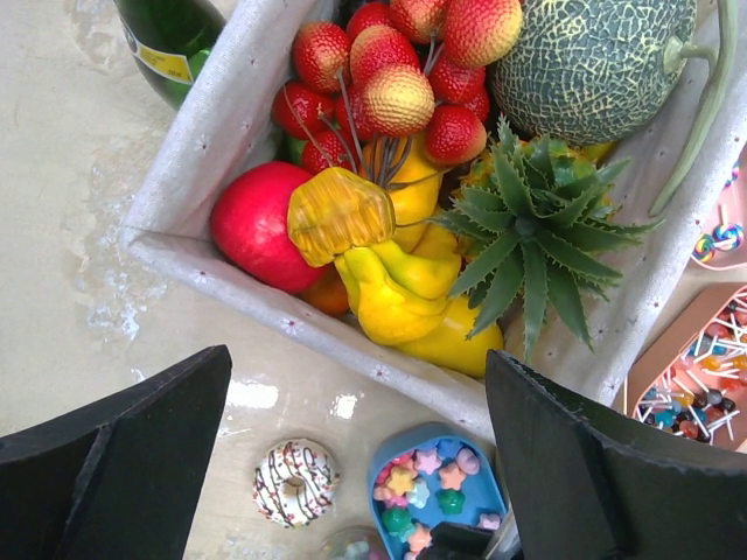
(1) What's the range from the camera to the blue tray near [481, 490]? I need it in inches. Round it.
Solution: The depth is 16 inches.
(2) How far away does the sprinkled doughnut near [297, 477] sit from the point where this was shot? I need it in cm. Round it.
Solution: Estimated at 37 centimetres.
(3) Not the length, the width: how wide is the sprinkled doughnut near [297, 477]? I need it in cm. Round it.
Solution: It measures about 6 centimetres.
